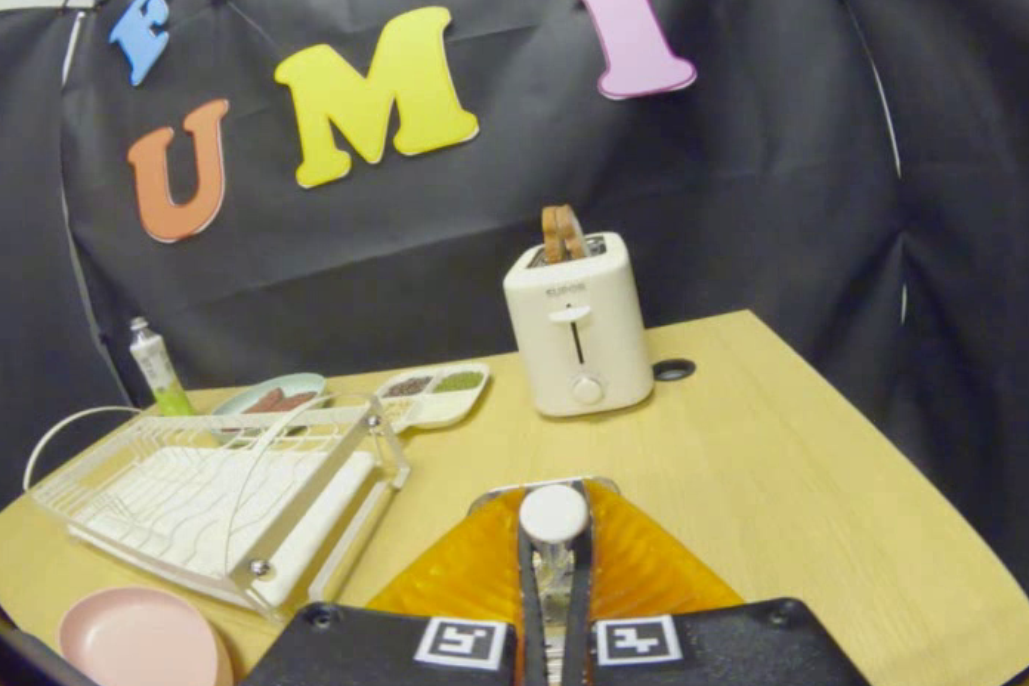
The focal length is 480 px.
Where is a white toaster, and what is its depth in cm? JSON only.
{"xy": [572, 300], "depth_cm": 40.0}
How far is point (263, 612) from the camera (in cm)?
17.4
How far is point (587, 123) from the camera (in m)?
0.68
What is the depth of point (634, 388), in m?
0.42
